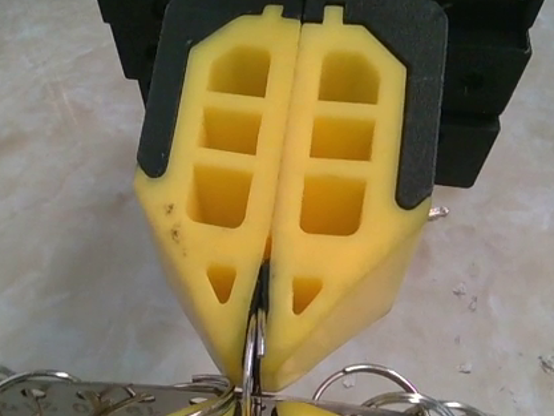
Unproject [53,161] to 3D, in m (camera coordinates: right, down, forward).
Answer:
(-0.165, -0.034, 0.381)

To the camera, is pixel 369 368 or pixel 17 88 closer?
pixel 369 368

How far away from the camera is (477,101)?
13.4cm

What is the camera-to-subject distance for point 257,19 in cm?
9.7

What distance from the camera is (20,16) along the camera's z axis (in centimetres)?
58.9

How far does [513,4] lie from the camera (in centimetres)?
12.1

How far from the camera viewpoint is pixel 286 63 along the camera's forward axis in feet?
0.309

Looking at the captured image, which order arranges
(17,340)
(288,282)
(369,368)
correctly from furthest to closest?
1. (17,340)
2. (369,368)
3. (288,282)

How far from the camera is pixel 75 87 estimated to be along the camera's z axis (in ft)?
1.520

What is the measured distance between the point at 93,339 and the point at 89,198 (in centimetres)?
11.7

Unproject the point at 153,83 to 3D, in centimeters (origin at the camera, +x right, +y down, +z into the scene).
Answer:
(-2.2, -2.2, 9.4)

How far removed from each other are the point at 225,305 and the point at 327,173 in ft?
0.090

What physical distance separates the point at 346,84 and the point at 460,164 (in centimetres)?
6.2

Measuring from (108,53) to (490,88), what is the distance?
17.77 inches

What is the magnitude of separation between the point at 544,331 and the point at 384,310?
0.194m

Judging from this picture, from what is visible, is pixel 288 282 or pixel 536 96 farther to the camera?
pixel 536 96

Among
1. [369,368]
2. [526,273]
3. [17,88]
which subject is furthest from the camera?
[17,88]

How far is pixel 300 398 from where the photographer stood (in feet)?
0.781

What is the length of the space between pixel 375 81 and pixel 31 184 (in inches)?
12.97

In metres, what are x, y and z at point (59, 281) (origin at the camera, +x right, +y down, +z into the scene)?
(-0.126, 0.042, 0.294)

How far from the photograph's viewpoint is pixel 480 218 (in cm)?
31.8

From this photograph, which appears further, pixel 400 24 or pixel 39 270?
pixel 39 270

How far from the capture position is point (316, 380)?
243mm
